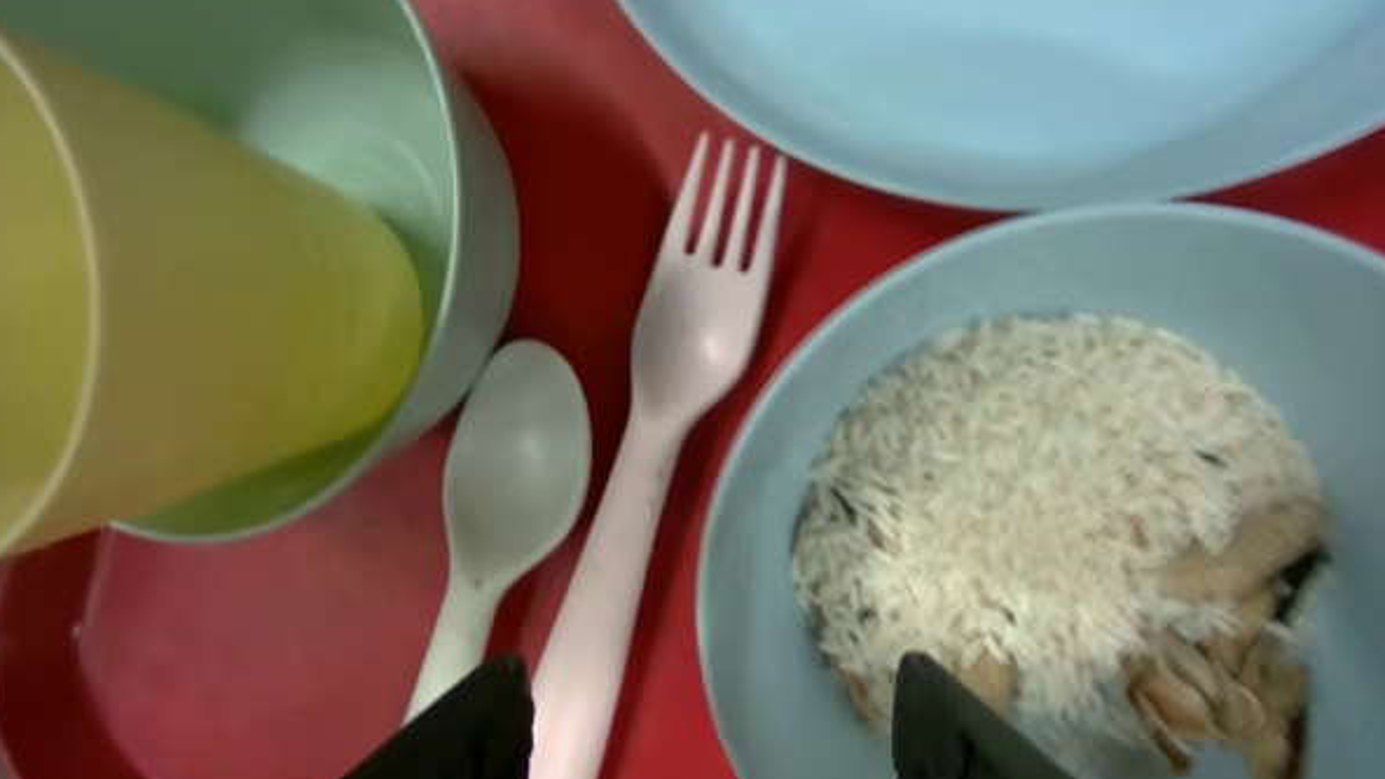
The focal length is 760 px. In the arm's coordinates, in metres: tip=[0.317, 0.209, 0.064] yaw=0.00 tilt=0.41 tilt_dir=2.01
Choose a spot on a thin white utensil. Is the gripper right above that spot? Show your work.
Thin white utensil: at (705, 293)
Where the gripper would land: (751, 594)
Gap right in the picture ≈ -0.014 m
Gap up in the picture ≈ 0.055 m
Picture right, in the arm's axes = (cos(yaw), sin(yaw)) = (cos(0.00), sin(0.00)) = (1.000, 0.000)
Picture up, in the arm's axes = (-sin(yaw), cos(yaw)) = (0.000, 1.000)
Move = gap right × picture right + gap up × picture up = -0.014 × (1.000, 0.000) + 0.055 × (0.000, 1.000) = (-0.014, 0.055) m
Target = tip + move = (0.317, 0.209) + (-0.014, 0.055) = (0.303, 0.264) m
Length of the move = √((-0.014)² + 0.055²) = 0.057 m
Lined up (within 0.02 m)? 0.057 ≥ 0.02, so no
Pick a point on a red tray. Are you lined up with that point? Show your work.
Red tray: at (200, 670)
Where the gripper would land: (751, 594)
Gap right in the picture ≈ -0.153 m
Gap up in the picture ≈ -0.042 m
Picture right, in the arm's axes = (cos(yaw), sin(yaw)) = (cos(0.00), sin(0.00)) = (1.000, 0.000)
Picture up, in the arm's axes = (-sin(yaw), cos(yaw)) = (0.000, 1.000)
Move = gap right × picture right + gap up × picture up = -0.153 × (1.000, 0.000) + (-0.042) × (0.000, 1.000) = (-0.153, -0.042) m
Target = tip + move = (0.317, 0.209) + (-0.153, -0.042) = (0.164, 0.167) m
Length of the move = √((-0.153)² + (-0.042)²) = 0.159 m
Lined up (within 0.02 m)? 0.159 ≥ 0.02, so no
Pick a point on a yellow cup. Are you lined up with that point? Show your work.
Yellow cup: at (195, 305)
Where the gripper would land: (751, 594)
Gap right in the picture ≈ -0.070 m
Gap up in the picture ≈ 0.048 m
Picture right, in the arm's axes = (cos(yaw), sin(yaw)) = (cos(0.00), sin(0.00)) = (1.000, 0.000)
Picture up, in the arm's axes = (-sin(yaw), cos(yaw)) = (0.000, 1.000)
Move = gap right × picture right + gap up × picture up = -0.070 × (1.000, 0.000) + 0.048 × (0.000, 1.000) = (-0.070, 0.048) m
Target = tip + move = (0.317, 0.209) + (-0.070, 0.048) = (0.247, 0.257) m
Length of the move = √((-0.070)² + 0.048²) = 0.085 m
Lined up (within 0.02 m)? 0.085 ≥ 0.02, so no
